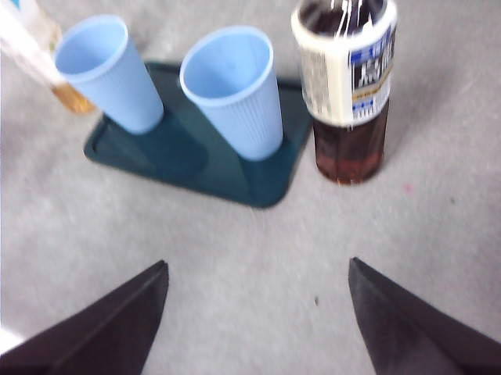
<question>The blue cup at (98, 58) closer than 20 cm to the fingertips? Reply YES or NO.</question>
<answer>NO.</answer>
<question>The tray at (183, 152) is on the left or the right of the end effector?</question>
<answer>Left.</answer>
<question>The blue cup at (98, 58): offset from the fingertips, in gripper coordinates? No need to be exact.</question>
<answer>17 cm to the left, 6 cm up, 31 cm forward.</answer>
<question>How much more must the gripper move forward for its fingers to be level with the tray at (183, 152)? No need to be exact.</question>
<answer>29 cm.</answer>
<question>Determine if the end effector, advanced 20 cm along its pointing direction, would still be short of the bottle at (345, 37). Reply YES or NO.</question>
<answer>NO.</answer>
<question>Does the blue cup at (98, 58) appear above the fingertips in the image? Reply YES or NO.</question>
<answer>YES.</answer>
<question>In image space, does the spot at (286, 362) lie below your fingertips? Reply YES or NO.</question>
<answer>YES.</answer>
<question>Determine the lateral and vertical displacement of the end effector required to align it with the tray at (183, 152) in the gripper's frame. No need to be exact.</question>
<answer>8 cm to the left, 4 cm down.</answer>
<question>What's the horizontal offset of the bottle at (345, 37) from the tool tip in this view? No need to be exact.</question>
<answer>5 cm to the right.</answer>
